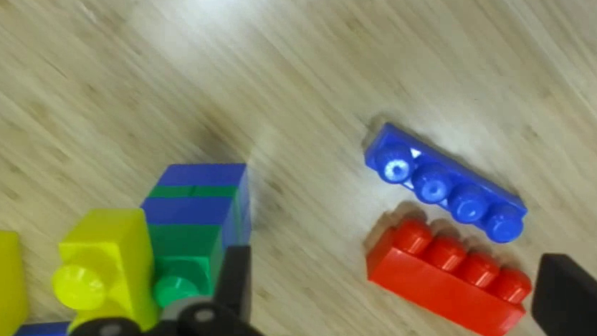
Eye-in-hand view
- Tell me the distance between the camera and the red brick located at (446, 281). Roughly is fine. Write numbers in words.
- Forty-one centimetres
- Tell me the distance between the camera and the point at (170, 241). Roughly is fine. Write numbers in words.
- Thirty-one centimetres
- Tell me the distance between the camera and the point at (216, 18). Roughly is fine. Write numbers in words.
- Thirty-seven centimetres
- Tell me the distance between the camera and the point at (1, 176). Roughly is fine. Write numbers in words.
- Forty-four centimetres
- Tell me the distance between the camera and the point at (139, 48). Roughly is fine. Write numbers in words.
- Thirty-nine centimetres
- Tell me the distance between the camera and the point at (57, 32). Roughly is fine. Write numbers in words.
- Thirty-nine centimetres
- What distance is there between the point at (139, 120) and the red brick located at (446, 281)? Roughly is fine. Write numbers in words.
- Twenty-seven centimetres
